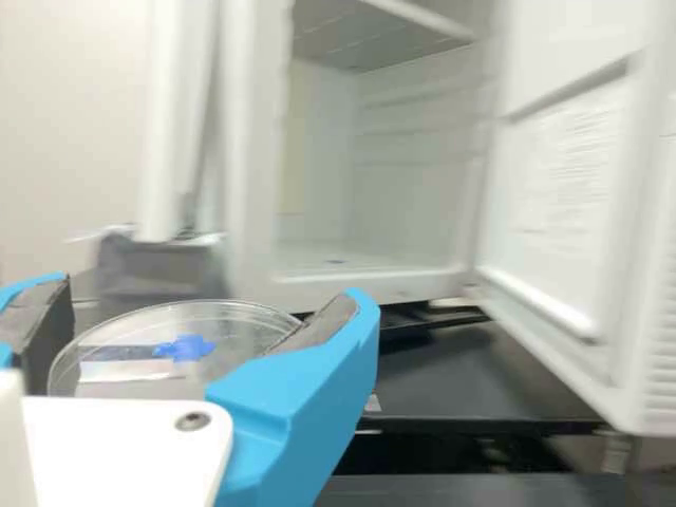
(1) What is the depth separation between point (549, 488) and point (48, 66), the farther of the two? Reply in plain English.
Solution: Taking point (549, 488) as the reference, point (48, 66) is farther away by 57.9 cm.
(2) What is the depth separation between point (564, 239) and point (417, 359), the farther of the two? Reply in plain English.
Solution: Taking point (564, 239) as the reference, point (417, 359) is farther away by 8.9 cm.
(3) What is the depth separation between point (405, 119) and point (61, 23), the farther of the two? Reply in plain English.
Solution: Taking point (405, 119) as the reference, point (61, 23) is farther away by 17.7 cm.
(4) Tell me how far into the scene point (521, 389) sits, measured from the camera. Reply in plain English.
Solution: Point (521, 389) is at a depth of 39.3 cm.
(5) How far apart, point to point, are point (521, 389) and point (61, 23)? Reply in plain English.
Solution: From point (521, 389) to point (61, 23) it is 94.1 cm.
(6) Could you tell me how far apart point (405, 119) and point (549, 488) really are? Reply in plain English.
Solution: Taking depth into account, point (405, 119) and point (549, 488) are 50.6 cm apart.
